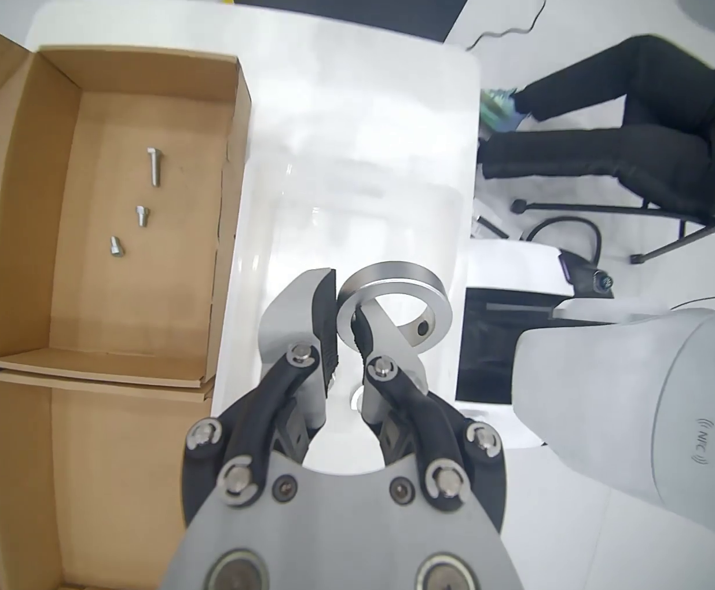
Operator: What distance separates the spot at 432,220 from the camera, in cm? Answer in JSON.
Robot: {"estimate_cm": 35.7}
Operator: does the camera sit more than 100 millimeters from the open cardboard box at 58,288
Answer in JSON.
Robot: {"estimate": true}
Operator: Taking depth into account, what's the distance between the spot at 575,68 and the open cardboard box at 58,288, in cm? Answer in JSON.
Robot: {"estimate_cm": 142.2}
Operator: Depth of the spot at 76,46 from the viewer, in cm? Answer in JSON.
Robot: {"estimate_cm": 22.4}
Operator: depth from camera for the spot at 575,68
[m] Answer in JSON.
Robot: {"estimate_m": 0.868}
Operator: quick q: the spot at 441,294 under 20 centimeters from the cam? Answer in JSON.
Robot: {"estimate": true}
